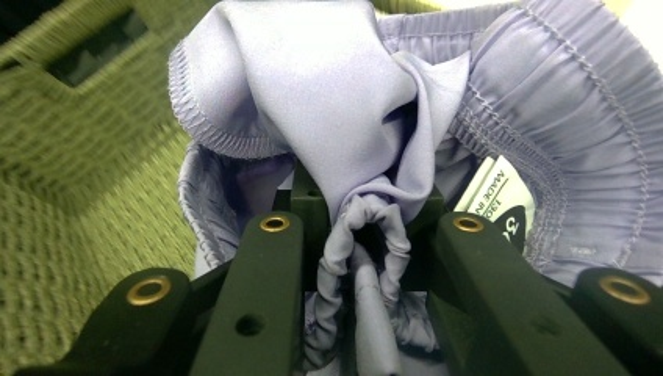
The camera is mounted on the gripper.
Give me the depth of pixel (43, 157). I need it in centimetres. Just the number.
27.6
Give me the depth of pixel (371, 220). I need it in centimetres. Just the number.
8.3
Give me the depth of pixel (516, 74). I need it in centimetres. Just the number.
12.2
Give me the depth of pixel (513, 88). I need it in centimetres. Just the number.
12.4
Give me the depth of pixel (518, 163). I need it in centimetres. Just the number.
12.3
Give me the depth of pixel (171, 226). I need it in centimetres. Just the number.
27.3
